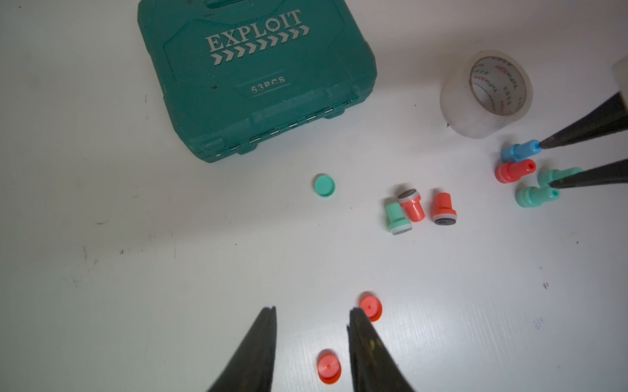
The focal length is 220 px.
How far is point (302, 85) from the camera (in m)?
0.248
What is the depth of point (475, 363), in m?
0.260
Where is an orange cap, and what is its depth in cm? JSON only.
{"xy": [369, 302], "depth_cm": 26.1}
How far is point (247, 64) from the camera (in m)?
0.248
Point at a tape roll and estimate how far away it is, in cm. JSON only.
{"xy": [487, 91], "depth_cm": 33.1}
